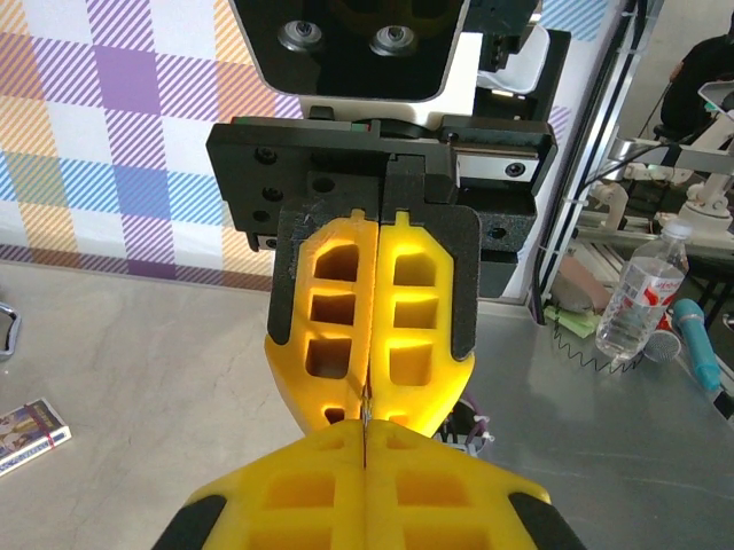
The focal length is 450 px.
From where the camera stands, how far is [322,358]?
11.2cm

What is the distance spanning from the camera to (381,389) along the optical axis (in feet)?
0.344

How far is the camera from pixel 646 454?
0.550 metres

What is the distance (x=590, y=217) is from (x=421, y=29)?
4.069 feet

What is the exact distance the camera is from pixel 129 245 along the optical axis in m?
0.807

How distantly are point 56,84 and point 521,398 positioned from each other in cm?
81.9

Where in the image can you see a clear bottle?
[645,307]

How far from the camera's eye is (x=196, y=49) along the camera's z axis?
2.107ft

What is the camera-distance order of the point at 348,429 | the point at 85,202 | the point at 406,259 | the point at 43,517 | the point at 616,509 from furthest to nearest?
1. the point at 85,202
2. the point at 616,509
3. the point at 43,517
4. the point at 406,259
5. the point at 348,429

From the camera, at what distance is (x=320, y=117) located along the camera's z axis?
14.9cm

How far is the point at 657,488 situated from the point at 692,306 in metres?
0.440

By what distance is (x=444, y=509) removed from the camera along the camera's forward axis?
0.198ft

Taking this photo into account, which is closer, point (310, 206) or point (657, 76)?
point (310, 206)

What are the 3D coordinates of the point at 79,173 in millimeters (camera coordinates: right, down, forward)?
(-467, -171, 742)

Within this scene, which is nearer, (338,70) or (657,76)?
(338,70)

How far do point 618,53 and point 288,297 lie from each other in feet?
2.242

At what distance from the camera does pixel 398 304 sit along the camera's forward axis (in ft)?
0.369

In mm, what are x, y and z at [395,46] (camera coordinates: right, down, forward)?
(7, -48, 94)
